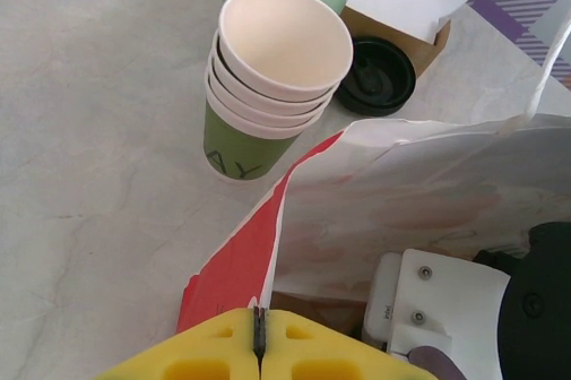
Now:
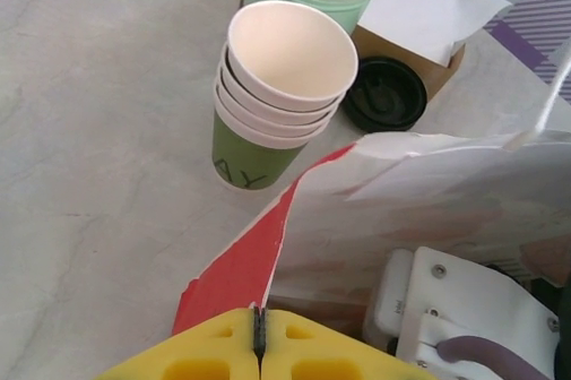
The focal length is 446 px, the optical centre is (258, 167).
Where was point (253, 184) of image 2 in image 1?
[248, 175]
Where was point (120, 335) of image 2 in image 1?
[123, 336]
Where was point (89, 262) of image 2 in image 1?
[86, 265]
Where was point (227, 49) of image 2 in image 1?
[219, 38]
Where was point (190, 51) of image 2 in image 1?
[173, 38]
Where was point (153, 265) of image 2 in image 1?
[151, 263]
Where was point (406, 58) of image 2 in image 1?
[393, 37]
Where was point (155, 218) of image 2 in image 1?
[150, 215]
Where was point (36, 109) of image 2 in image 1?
[17, 107]
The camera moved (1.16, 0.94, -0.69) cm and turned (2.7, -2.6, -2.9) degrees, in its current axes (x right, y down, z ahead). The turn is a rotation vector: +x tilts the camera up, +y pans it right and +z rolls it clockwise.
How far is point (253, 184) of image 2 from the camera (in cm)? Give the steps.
Match in image 1: (248, 175)
Lens distortion: small
Corrected for the turn = (248, 175) rotated by (-2.7, 2.6, 2.9) degrees = (267, 196)
Disparity in x = 267 − 253 = 14 px
Pixels from centre = 267 − 258 = 9 px
Depth = (focal length × move right − pixels from centre × move ahead) ÷ disparity = (446 × 1.16 − 9 × (-0.69)) ÷ 14 = (517.36 − (-6.21)) ÷ 14 = 523.57 ÷ 14 = 37.4 cm
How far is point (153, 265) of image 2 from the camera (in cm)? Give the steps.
Match in image 1: (151, 263)
Lens distortion: small
Corrected for the turn = (151, 263) rotated by (-2.7, 2.6, 2.9) degrees = (166, 279)
Disparity in y = 279 − 265 = 14 px
Pixels from centre = 279 − 167 = 112 px
Depth = (focal length × move down − pixels from centre × move ahead) ÷ disparity = (446 × 0.94 − 112 × (-0.69)) ÷ 14 = (419.24 − (-77.28)) ÷ 14 = 496.52 ÷ 14 = 35.5 cm
